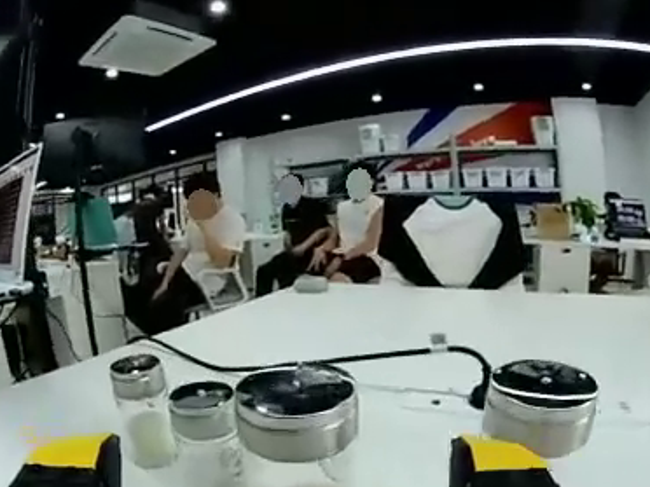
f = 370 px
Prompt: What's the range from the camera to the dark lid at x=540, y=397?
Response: 12cm.

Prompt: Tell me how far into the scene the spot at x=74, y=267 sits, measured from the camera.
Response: 162cm.

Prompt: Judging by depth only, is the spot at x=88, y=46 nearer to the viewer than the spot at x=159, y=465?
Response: No.

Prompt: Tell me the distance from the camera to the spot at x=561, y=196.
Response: 389cm.

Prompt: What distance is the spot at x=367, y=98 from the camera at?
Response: 512cm.

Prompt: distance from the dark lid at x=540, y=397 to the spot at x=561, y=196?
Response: 479cm.

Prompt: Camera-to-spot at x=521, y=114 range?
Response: 427cm.

